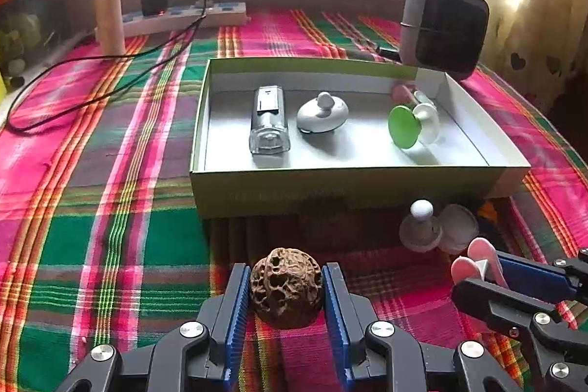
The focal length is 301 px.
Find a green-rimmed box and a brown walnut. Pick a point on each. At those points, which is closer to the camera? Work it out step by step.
Green-rimmed box: at (334, 188), depth ~ 15.8 cm
Brown walnut: at (285, 294), depth ~ 10.0 cm
Comparison: 10.0 < 15.8
Closer: brown walnut
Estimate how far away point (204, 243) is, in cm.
15.7
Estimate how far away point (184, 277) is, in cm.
14.2
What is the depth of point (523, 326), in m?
0.08
